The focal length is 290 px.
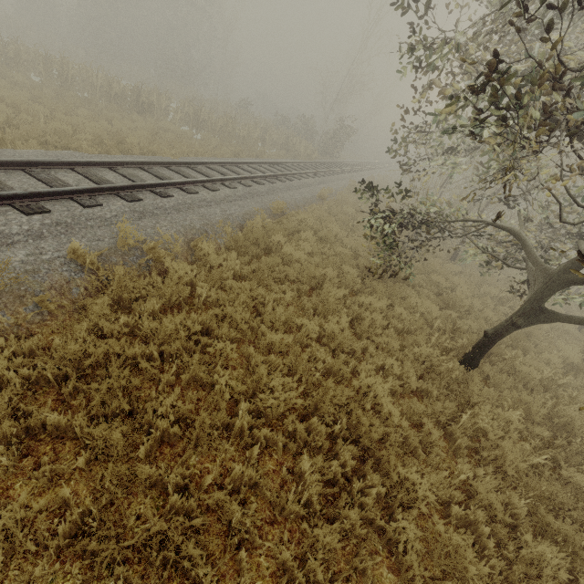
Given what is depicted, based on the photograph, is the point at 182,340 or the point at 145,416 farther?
the point at 182,340

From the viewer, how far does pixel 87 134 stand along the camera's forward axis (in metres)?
10.5

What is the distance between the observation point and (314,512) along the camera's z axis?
338cm

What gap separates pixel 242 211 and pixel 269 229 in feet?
3.66

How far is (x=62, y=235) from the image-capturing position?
536cm

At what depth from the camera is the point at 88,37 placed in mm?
29562

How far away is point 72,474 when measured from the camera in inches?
120

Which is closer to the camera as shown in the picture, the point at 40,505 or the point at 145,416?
the point at 40,505

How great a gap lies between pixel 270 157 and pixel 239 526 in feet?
69.9

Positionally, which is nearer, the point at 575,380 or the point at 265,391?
the point at 265,391

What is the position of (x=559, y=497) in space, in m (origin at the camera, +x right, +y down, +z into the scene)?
(3.76, 2.89, 4.10)

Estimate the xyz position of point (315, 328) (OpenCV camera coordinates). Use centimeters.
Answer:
(45, 70, 571)

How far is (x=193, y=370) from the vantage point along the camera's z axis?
4.33 metres

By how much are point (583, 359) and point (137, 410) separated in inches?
520

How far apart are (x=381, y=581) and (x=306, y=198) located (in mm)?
13089

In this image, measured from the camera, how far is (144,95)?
698 inches

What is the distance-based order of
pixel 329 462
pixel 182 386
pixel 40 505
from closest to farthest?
pixel 40 505 → pixel 329 462 → pixel 182 386

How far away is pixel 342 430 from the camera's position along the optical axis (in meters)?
4.32

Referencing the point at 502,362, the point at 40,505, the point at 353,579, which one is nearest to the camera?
the point at 40,505

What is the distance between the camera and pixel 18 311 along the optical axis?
13.4ft

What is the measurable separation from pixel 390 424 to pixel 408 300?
4.14 metres
